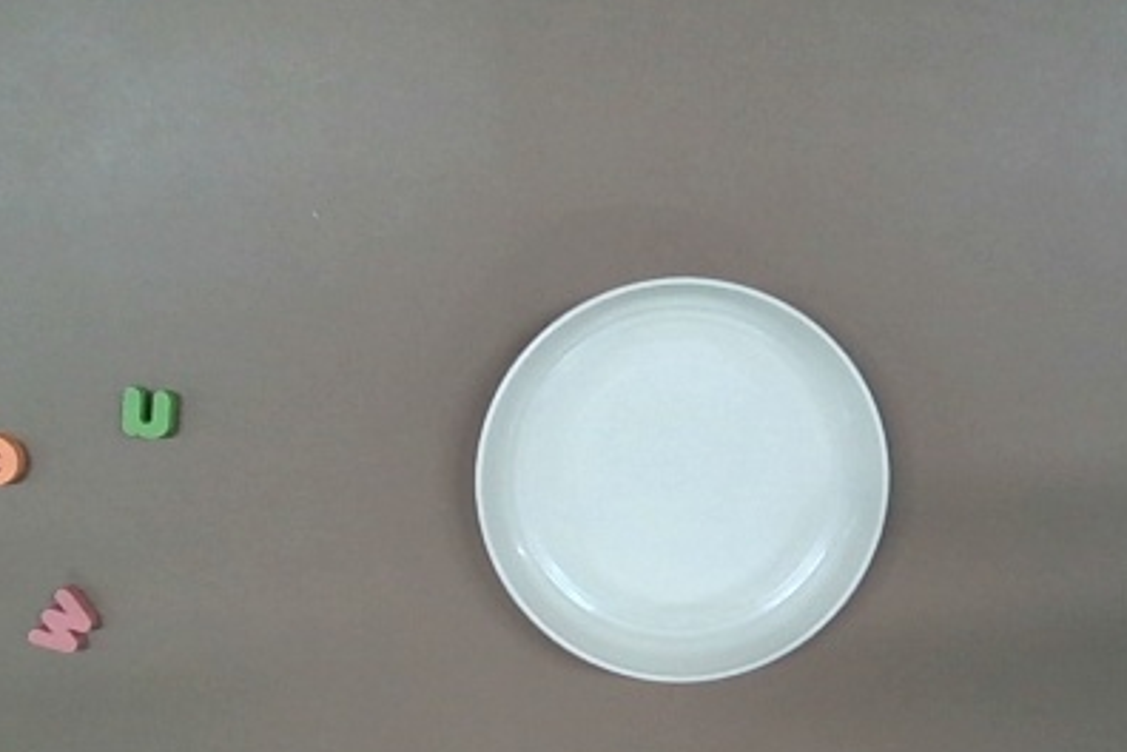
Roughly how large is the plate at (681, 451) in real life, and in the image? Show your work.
Physical size ≈ 19.8 cm
Edge pixels: (476, 481), (886, 481)
Size in the image = 886 − 476 = 410 px
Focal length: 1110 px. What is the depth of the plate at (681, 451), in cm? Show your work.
Depth = focal length × physical size / size in the image = 1110 × 19.8 / 410 = 53.6 cm
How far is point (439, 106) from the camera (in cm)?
51.5
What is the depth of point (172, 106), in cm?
51.6
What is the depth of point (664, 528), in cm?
55.3
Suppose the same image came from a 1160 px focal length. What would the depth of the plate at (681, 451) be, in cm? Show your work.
Depth = focal length × physical size / size in the image = 1160 × 19.8 / 410 = 56.0 cm
